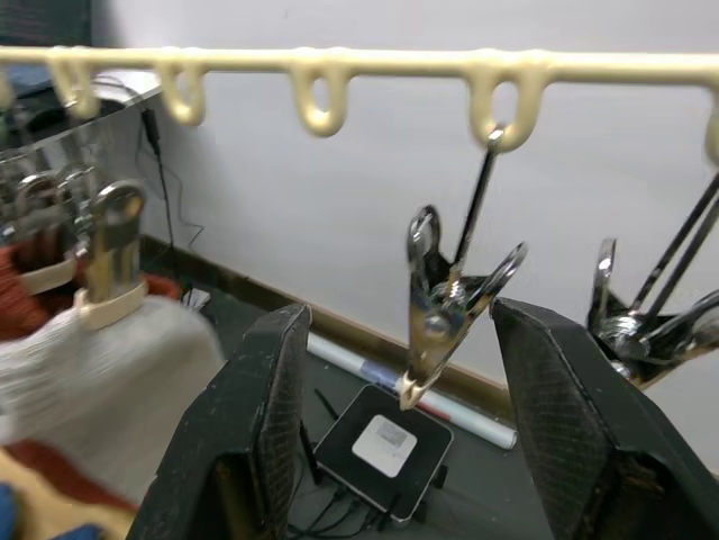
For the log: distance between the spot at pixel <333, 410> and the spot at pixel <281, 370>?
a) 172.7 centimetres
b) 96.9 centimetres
b)

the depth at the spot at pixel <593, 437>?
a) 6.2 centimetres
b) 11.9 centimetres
a)

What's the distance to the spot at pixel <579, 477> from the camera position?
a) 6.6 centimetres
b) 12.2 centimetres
a)

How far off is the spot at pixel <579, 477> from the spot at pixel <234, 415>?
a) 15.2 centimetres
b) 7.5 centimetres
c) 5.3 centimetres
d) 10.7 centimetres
c)

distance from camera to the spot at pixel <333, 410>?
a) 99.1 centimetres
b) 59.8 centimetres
a)

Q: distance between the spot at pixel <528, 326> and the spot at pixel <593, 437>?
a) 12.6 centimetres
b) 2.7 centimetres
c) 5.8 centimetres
b)

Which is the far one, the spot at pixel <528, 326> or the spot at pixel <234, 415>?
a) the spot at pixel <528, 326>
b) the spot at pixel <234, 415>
a)

